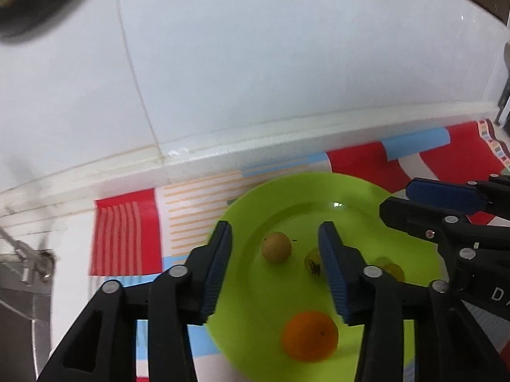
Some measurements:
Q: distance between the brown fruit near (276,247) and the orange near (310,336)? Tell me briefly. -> 3.1in
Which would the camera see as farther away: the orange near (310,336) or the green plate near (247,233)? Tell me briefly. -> My answer is the green plate.
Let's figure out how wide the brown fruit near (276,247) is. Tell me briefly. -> Roughly 1.0in.
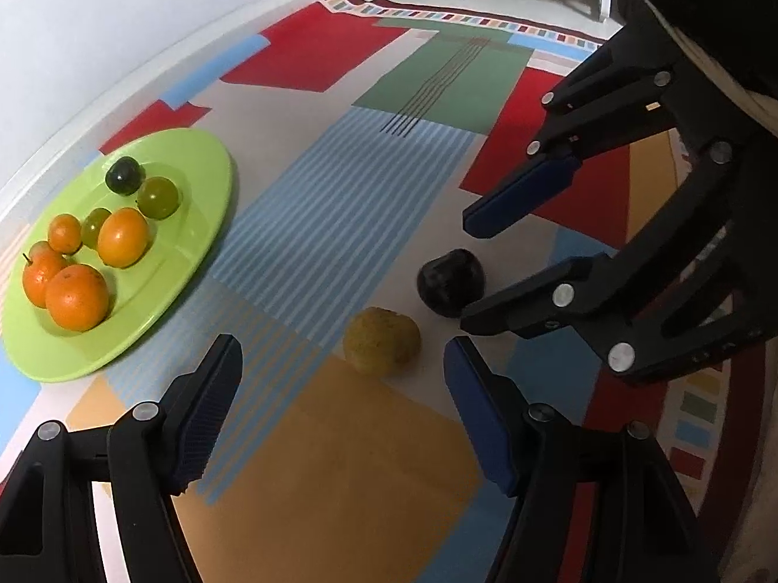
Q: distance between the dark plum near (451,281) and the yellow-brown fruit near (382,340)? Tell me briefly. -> 1.4in
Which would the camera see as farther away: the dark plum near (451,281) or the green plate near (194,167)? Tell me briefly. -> My answer is the green plate.
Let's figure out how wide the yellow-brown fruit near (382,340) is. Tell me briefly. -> Roughly 1.1in.
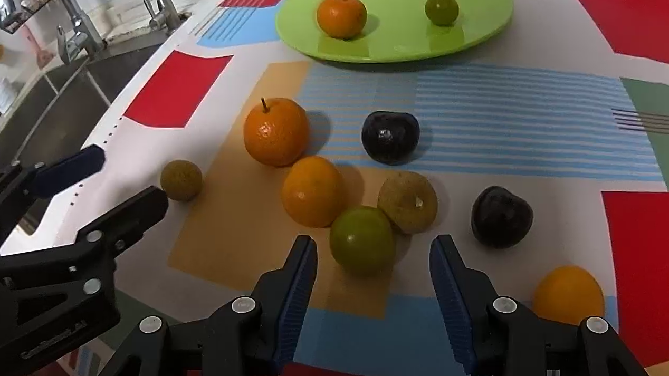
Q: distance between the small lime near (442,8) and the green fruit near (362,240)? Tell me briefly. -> 7.8in
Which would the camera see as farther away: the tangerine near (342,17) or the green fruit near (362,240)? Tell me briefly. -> My answer is the tangerine.
